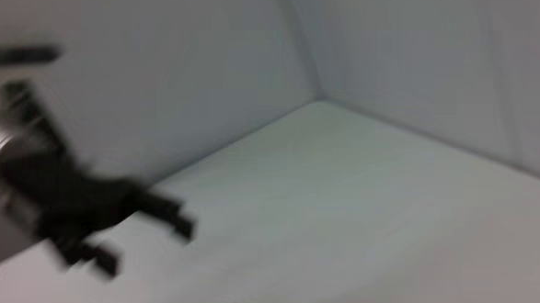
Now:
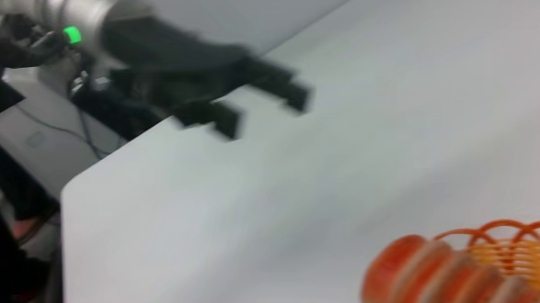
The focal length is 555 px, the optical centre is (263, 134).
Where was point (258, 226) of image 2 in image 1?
out of view
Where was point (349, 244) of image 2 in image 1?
out of view
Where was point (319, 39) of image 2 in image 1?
[242, 160]
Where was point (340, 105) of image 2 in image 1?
[259, 241]
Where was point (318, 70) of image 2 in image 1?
[240, 196]
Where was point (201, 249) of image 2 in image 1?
out of view
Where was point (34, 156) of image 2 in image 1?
out of view
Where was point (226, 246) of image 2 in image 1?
out of view
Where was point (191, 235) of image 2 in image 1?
out of view
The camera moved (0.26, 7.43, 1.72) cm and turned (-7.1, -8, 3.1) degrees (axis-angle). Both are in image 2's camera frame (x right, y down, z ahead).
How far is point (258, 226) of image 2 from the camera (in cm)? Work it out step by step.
Match in image 1: out of view, so can't triangulate
Depth ≈ 51.9 cm
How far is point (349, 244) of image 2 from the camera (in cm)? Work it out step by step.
Match in image 1: out of view, so can't triangulate
Depth ≈ 44.0 cm
